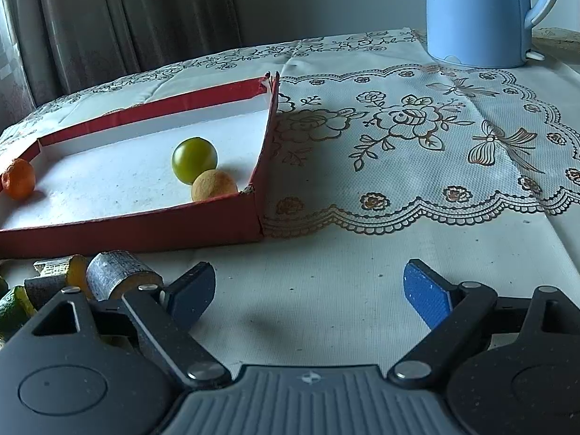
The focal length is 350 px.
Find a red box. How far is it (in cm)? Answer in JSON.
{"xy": [81, 165], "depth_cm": 32.1}
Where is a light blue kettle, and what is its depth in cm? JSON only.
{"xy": [481, 17], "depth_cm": 36.2}
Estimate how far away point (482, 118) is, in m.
0.27
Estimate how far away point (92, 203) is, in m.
0.26
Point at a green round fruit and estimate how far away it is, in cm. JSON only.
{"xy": [194, 157], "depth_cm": 24.2}
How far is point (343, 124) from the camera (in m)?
0.30
